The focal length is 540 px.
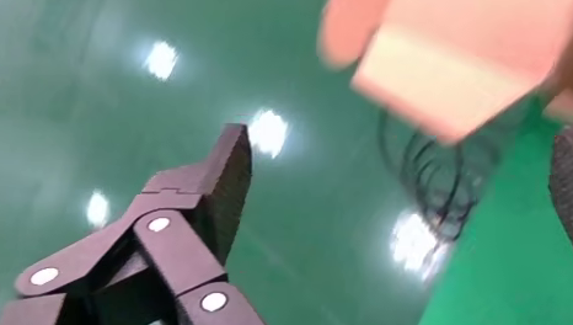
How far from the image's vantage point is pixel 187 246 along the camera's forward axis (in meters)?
0.109

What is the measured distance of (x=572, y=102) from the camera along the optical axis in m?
0.273

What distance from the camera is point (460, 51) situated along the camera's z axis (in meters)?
0.337

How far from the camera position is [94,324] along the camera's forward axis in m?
0.110

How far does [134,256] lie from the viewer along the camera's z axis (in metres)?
0.116

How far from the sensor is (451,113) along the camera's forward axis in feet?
1.015
